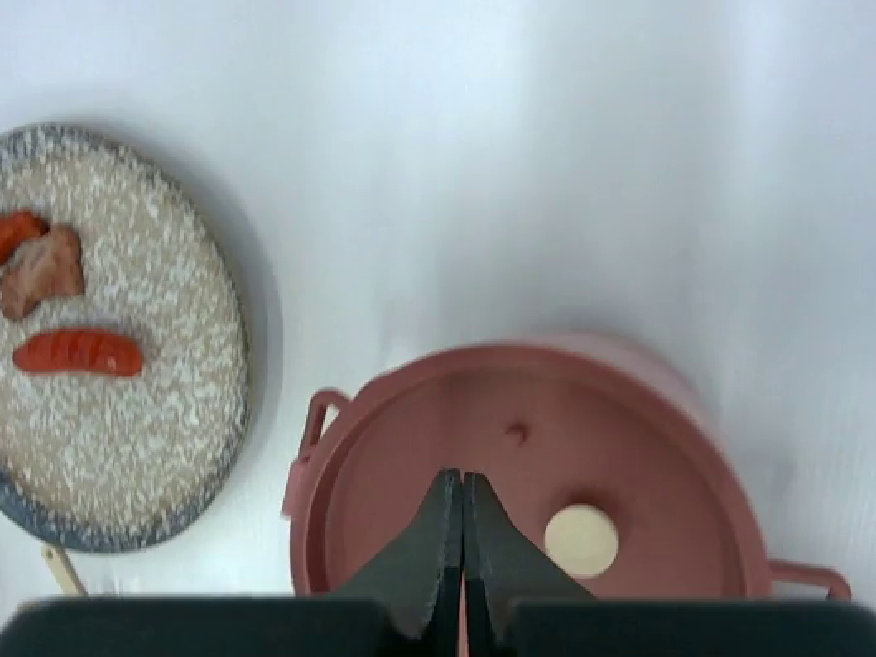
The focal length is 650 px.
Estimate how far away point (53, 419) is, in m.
0.44
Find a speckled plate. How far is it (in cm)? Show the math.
Position in the image: (101, 462)
Edge pixels: (91, 131), (91, 550)
Size in pixels = 550 − 131 = 419 px
Physical size ≈ 26.8 cm
Depth = focal length × physical size ÷ size in pixels = 650 × 26.8 ÷ 419 = 41.6 cm
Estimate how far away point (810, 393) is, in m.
0.31
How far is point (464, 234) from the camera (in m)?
0.35
